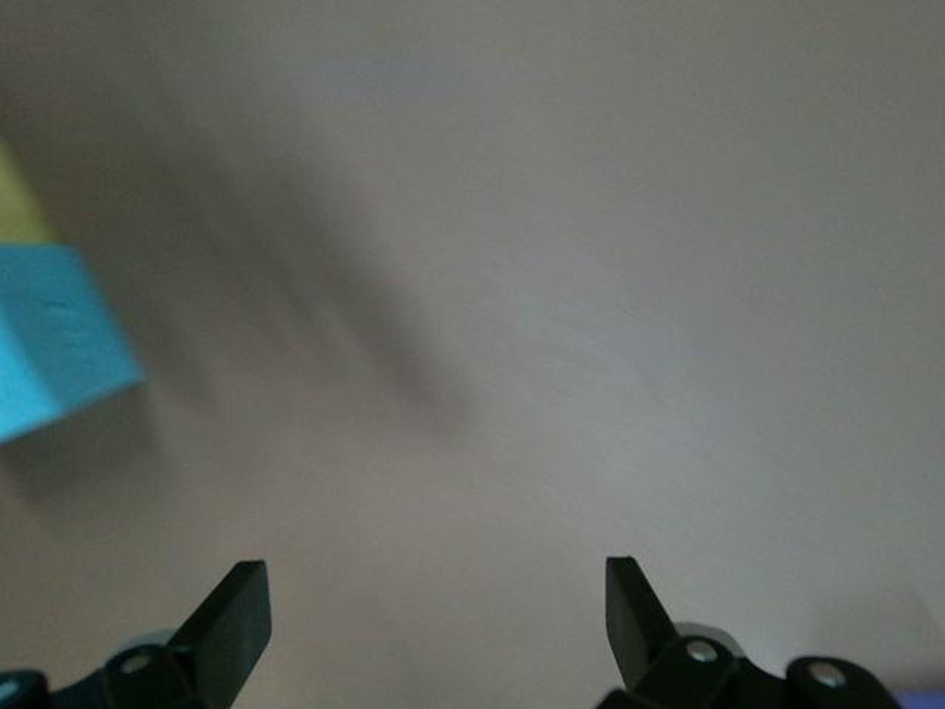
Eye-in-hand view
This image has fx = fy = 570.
| the light blue block @ [67, 355] left-right relation to gripper | Left |
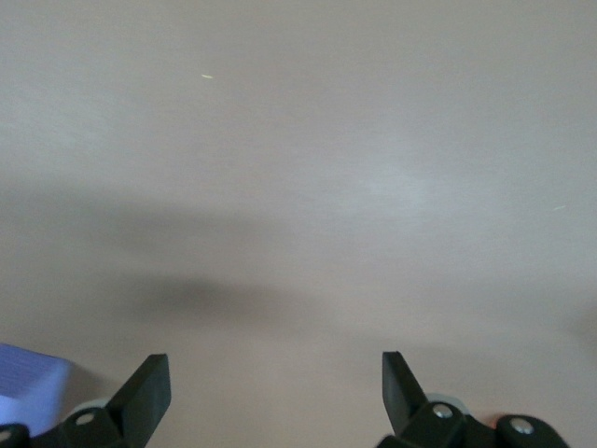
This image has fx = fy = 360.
| the light blue block left-right relation to gripper | Left |
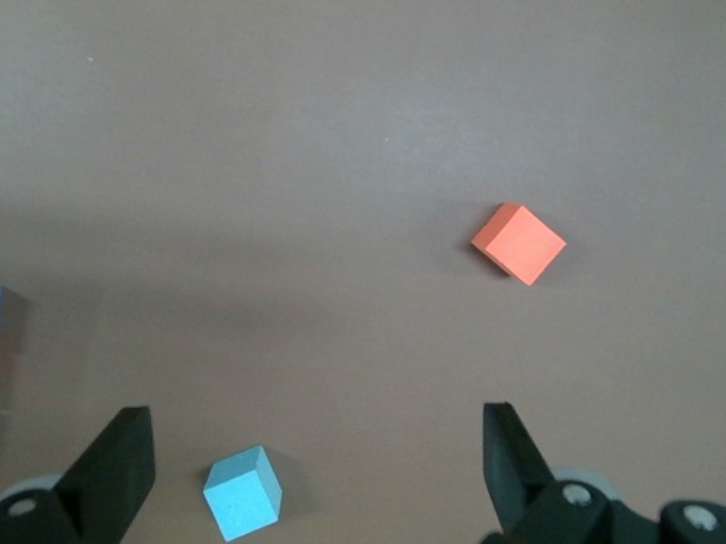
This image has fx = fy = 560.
| the orange block @ [516, 240] left-right relation to gripper | Right |
